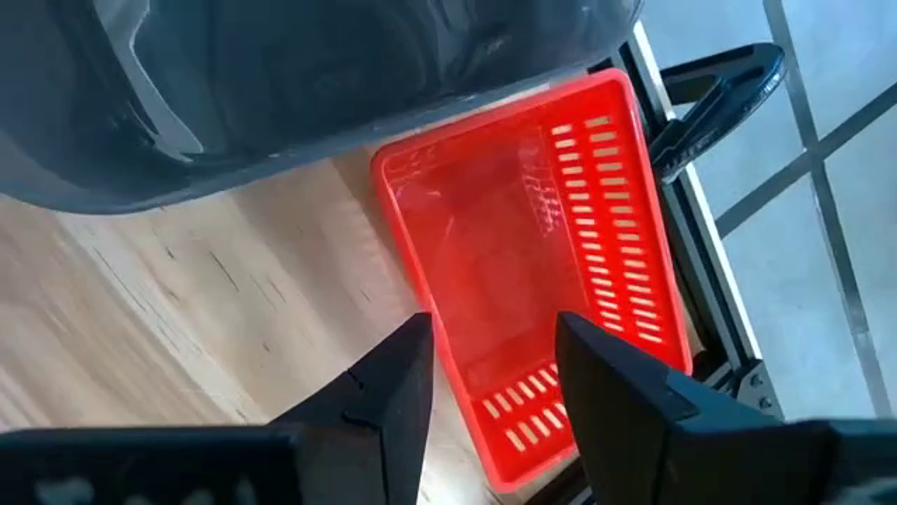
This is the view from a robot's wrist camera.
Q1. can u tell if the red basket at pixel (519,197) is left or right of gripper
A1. Right.

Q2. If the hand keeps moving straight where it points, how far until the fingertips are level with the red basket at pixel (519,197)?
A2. 5.5 inches.

